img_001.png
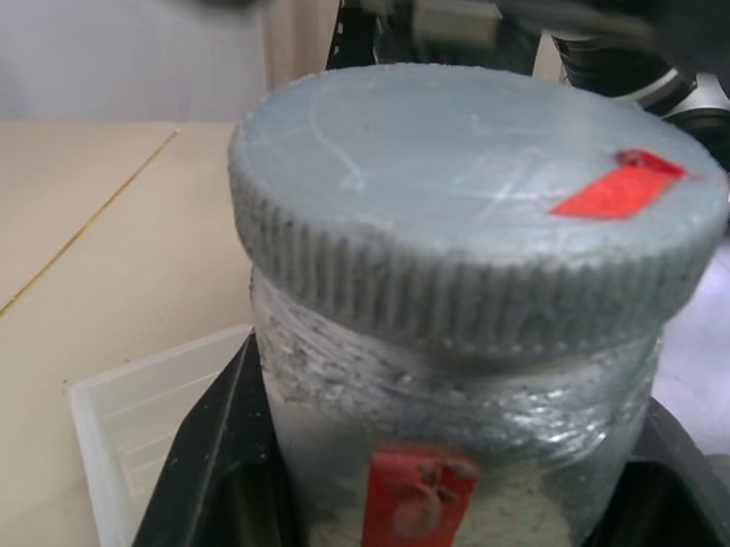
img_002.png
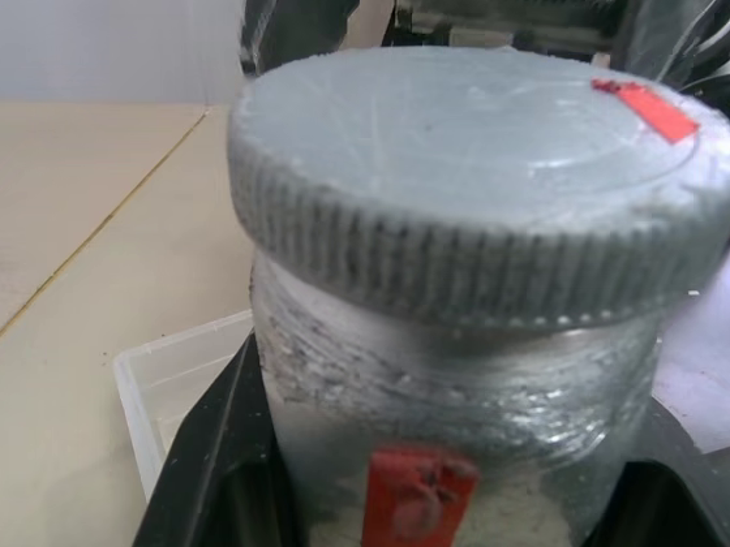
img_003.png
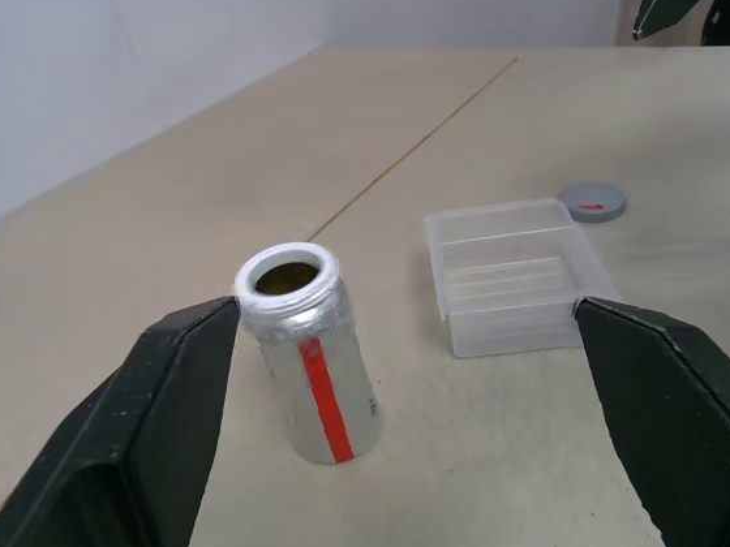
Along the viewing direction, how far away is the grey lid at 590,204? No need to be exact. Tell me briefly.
396mm.
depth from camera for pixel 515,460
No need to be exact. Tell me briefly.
About 243mm from the camera.
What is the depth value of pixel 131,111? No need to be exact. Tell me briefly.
Roughly 701mm from the viewpoint.
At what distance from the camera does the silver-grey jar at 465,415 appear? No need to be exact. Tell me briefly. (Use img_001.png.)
About 52mm from the camera.
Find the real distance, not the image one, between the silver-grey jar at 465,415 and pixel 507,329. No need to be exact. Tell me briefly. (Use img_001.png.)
Just about 10mm.
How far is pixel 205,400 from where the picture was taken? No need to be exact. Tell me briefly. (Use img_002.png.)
69mm.
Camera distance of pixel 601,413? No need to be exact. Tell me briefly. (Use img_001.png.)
I'd estimate 54mm.
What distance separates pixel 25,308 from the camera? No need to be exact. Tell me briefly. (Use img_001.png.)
340mm or so.
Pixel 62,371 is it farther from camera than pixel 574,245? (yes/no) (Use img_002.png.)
yes
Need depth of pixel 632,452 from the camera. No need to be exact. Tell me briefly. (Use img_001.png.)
62mm.
